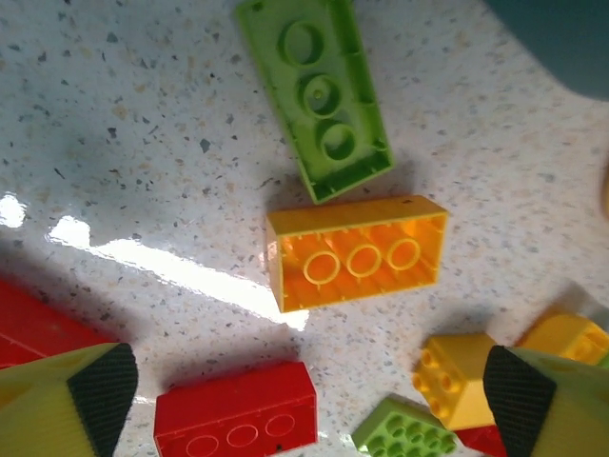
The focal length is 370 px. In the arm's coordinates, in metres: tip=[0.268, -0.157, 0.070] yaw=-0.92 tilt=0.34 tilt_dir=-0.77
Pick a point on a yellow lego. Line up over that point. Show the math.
Yellow lego: pixel (337, 252)
Going straight down, the gripper lands at: (268, 275)
Error right in the picture ~ 0.024 m
Error up in the picture ~ 0.007 m
Picture right, in the arm's axes = (cos(yaw), sin(yaw)) = (cos(-0.92), sin(-0.92)) = (0.606, -0.796)
Picture up, in the arm's axes = (-sin(yaw), cos(yaw)) = (0.796, 0.606)
Move = error right * picture right + error up * picture up = 0.024 * (0.606, -0.796) + 0.007 * (0.796, 0.606) = (0.020, -0.015) m
Target = tip + move = (0.268, -0.157) + (0.020, -0.015) = (0.288, -0.172) m
Distance to move = sqrt(0.020**2 + (-0.015)**2) = 0.025 m
Lined up to begin with (within 0.02 m)? 0.025 >= 0.02, so no
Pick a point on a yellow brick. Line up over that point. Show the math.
Yellow brick: pixel (565, 335)
Going straight down, the gripper lands at: (268, 275)
Error right in the picture ~ 0.157 m
Error up in the picture ~ -0.064 m
Picture right, in the arm's axes = (cos(yaw), sin(yaw)) = (cos(-0.92), sin(-0.92)) = (0.606, -0.796)
Picture up, in the arm's axes = (-sin(yaw), cos(yaw)) = (0.796, 0.606)
Move = error right * picture right + error up * picture up = 0.157 * (0.606, -0.796) + (-0.064) * (0.796, 0.606) = (0.044, -0.164) m
Target = tip + move = (0.268, -0.157) + (0.044, -0.164) = (0.312, -0.321) m
Distance to move = sqrt(0.044**2 + (-0.164)**2) = 0.170 m
Lined up to begin with (within 0.02 m)? 0.170 >= 0.02, so no
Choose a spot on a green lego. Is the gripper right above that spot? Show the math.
Green lego: pixel (307, 49)
Going straight down, the gripper lands at: (268, 275)
Error right in the picture ~ 0.017 m
Error up in the picture ~ 0.073 m
Picture right, in the arm's axes = (cos(yaw), sin(yaw)) = (cos(-0.92), sin(-0.92)) = (0.606, -0.796)
Picture up, in the arm's axes = (-sin(yaw), cos(yaw)) = (0.796, 0.606)
Move = error right * picture right + error up * picture up = 0.017 * (0.606, -0.796) + 0.073 * (0.796, 0.606) = (0.068, 0.031) m
Target = tip + move = (0.268, -0.157) + (0.068, 0.031) = (0.336, -0.126) m
Distance to move = sqrt(0.068**2 + 0.031**2) = 0.075 m
Lined up (within 0.02 m)? 0.075 >= 0.02, so no
